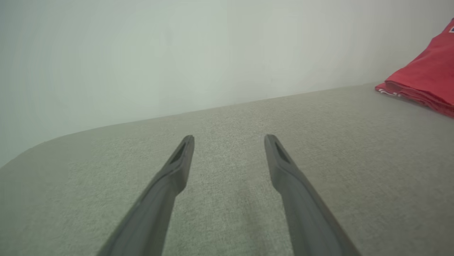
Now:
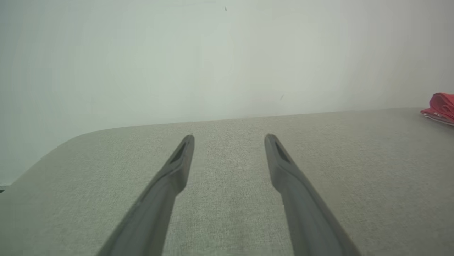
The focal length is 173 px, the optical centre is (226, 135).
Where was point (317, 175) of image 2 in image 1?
[330, 164]
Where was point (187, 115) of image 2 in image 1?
[167, 109]
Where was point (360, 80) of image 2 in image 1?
[352, 54]
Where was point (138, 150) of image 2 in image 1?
[103, 156]
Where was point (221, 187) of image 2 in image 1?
[210, 194]
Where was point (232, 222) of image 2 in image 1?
[229, 245]
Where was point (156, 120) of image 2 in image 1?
[131, 117]
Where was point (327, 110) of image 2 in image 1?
[320, 89]
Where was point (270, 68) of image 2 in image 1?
[255, 47]
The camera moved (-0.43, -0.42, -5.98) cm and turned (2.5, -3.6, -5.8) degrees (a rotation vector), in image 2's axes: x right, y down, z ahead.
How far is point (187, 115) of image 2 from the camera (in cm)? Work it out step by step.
Same point in image 1: (167, 109)
Lens distortion: small
Corrected for the turn = (167, 109) rotated by (-2.5, 3.6, 5.8) degrees = (182, 112)
Shift in x = 182 - 187 = -5 px, too small to triangulate
Depth ≈ 56.8 cm
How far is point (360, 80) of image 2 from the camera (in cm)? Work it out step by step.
Same point in image 1: (352, 54)
Lens distortion: small
Corrected for the turn = (352, 54) rotated by (-2.5, 3.6, 5.8) degrees = (374, 73)
Shift in x = 374 - 360 = 14 px
Pixels from centre = 374 - 226 = 148 px
Depth = (focal length × move right - pixels from centre × move ahead) / shift = (173 × (-0.43) - 148 × (-5.98)) / 14 = (-74.39 - (-885.04)) / 14 = 810.65 / 14 = 57.9 cm
